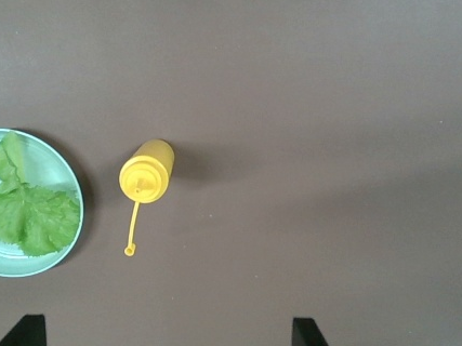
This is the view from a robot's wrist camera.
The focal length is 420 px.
- Report the distance the yellow squeeze bottle lies ahead of the fingertips along the gripper's heading. Give it in cm. Reply in plain English.
- About 24.1 cm along the axis.
- Report the distance the lettuce leaf at (36, 218) lies ahead of the fingertips along the gripper's heading. Give it in cm. Reply in plain English.
- About 38.4 cm along the axis.
- what's the in-plane offset to the yellow squeeze bottle from the tool tip's line
Give it in cm. Reply in plain English.
- Move 3.8 cm left and 3.4 cm up to align with the yellow squeeze bottle.
- I'm aiming for the lettuce leaf at (36, 218): left or right from here? Reply in plain English.
- Should be left.
